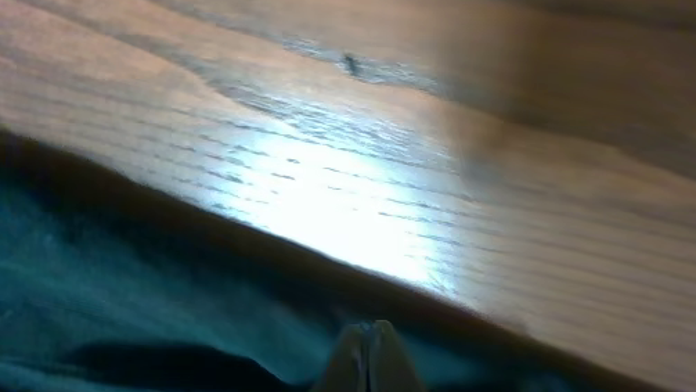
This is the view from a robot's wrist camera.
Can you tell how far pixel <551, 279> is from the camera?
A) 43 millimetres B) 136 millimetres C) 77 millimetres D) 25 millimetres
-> B
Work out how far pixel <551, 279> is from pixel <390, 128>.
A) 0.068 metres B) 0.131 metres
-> A
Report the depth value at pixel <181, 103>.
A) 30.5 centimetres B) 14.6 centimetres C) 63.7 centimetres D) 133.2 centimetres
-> B
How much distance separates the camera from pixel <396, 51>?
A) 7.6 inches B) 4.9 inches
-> B
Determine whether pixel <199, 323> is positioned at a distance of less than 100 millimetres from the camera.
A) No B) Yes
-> A
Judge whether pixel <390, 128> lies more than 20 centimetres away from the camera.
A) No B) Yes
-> A
